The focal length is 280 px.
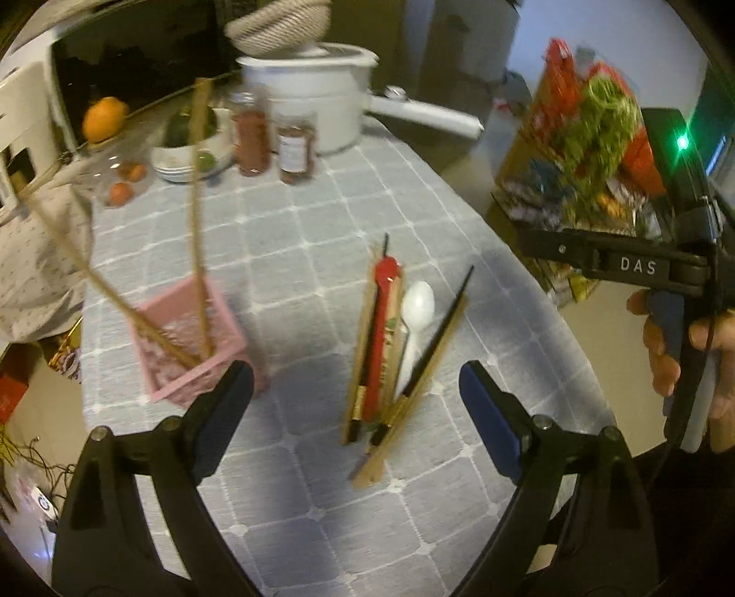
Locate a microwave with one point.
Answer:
(92, 60)

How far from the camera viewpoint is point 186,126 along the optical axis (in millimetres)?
337

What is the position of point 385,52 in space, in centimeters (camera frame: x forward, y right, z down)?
(46.0, 6.8, -52.3)

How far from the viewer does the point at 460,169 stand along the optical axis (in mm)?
1073

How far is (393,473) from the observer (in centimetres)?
20.3

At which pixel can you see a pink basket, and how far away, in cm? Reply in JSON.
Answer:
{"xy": [184, 340], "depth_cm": 21.3}

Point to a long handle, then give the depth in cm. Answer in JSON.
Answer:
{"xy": [432, 115], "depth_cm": 39.9}

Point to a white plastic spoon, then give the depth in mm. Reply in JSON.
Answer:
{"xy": [416, 317], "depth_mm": 282}

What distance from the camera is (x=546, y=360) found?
10.50 inches

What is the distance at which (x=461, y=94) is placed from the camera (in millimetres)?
673

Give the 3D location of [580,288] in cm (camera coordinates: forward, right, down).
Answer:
(58.7, 61.2, -0.2)

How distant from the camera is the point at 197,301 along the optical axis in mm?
195

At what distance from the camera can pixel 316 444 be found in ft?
0.701

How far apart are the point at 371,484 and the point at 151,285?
32.3 cm

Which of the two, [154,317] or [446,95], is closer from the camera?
[154,317]

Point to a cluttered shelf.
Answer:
[588, 152]

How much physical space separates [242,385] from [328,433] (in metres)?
0.152

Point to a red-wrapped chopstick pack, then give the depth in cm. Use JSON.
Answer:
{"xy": [380, 331], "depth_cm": 27.6}

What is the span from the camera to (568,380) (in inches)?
9.91

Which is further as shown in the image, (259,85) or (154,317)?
(259,85)

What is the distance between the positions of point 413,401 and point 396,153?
16.74 inches

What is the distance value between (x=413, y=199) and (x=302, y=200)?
164mm

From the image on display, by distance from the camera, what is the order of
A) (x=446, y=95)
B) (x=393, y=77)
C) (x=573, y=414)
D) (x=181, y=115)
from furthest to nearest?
(x=446, y=95) > (x=393, y=77) > (x=181, y=115) > (x=573, y=414)
